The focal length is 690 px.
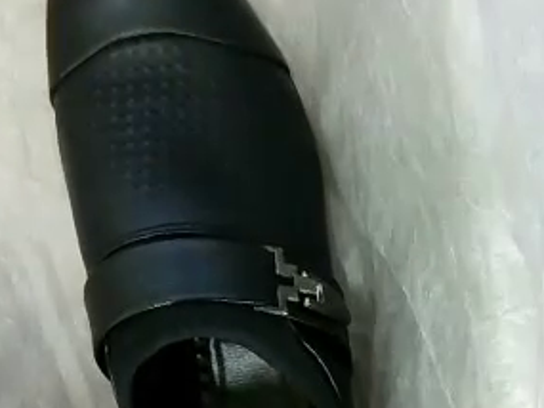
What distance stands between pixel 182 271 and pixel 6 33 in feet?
0.501

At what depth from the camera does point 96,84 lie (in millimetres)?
222

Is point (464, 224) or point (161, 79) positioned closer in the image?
point (464, 224)

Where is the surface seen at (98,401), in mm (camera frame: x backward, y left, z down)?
(-300, 79, 88)

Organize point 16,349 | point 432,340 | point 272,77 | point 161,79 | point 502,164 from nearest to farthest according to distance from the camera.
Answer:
point 502,164
point 432,340
point 161,79
point 272,77
point 16,349

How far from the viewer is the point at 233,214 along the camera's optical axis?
212 millimetres

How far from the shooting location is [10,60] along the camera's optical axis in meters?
0.282

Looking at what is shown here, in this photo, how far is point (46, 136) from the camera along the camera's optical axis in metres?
0.286

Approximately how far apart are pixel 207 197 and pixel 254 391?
6.7cm

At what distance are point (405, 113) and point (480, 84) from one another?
3.0 cm

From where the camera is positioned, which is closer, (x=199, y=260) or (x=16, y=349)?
(x=199, y=260)

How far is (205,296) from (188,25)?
91 mm

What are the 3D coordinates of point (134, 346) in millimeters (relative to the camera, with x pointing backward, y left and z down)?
(-196, 40, 41)

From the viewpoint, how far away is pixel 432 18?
0.167 meters

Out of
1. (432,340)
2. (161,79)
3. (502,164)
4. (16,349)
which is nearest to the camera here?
(502,164)

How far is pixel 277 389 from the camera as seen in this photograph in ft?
0.729

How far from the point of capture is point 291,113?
0.240 m

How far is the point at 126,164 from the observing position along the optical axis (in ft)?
0.700

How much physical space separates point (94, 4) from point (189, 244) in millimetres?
91

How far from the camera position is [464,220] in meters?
0.171

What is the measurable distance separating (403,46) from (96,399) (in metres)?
0.209

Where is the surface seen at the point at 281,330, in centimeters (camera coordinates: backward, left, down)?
(-19.8, -0.3, 3.6)

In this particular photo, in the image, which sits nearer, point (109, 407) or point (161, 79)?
point (161, 79)
